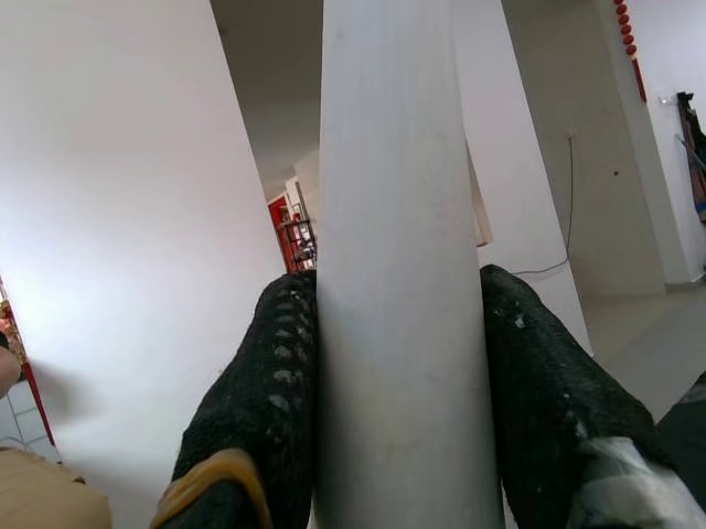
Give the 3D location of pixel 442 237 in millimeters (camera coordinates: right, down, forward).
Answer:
(15, -4, 75)

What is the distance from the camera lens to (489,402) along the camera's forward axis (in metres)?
0.075

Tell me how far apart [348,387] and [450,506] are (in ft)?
0.079

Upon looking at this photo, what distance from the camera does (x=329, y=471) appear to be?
7.2 centimetres

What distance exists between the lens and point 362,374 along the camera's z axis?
72 millimetres

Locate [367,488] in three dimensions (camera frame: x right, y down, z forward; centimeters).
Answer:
(0.2, 3.5, 6.9)

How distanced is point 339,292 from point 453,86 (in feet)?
0.145

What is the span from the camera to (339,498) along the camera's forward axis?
0.070 meters

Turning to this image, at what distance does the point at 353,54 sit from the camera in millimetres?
81

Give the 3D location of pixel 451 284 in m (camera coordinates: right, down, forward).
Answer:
(0.016, 0.004, 0.074)

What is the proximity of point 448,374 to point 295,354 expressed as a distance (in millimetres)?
25

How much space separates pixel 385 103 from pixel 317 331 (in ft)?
0.139

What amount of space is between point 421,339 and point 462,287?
12mm

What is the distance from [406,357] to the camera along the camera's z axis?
71 mm

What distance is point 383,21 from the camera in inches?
3.18

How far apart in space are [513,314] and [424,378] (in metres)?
0.018

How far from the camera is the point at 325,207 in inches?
3.27

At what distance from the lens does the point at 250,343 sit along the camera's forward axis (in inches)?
2.83
